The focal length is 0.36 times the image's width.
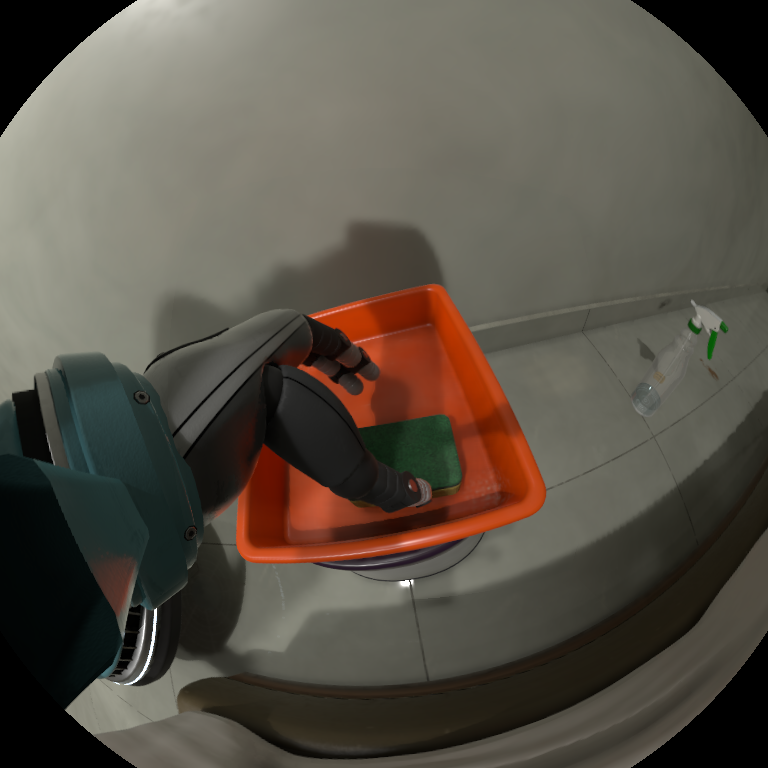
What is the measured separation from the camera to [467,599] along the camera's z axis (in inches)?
13.20

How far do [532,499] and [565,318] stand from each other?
61.5 centimetres

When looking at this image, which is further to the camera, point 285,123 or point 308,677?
point 308,677

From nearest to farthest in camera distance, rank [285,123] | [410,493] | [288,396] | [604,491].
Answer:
[288,396], [410,493], [285,123], [604,491]

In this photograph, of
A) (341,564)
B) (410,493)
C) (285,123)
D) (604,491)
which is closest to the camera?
(410,493)

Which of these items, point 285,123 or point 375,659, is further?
point 375,659

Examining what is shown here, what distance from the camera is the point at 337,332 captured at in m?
0.169

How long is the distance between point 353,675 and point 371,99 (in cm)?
88.0

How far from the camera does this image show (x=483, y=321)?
0.582 meters

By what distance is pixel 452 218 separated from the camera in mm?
396

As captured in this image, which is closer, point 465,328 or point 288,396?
point 288,396

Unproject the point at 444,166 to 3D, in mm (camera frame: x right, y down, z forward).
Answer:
(93, -336, 325)

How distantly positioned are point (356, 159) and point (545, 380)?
0.582 meters

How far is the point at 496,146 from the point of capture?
29.5cm

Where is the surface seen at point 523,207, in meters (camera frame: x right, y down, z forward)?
(0.251, -0.318, 0.380)

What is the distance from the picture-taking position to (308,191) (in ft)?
1.092

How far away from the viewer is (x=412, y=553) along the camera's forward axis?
0.638 feet

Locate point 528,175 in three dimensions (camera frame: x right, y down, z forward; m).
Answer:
(0.249, -0.359, 0.332)

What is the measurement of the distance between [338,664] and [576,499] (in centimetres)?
51.5

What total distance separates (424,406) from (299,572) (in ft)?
1.318

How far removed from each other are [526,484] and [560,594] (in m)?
0.364

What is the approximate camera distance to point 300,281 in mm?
451

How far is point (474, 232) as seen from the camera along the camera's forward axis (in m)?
0.419
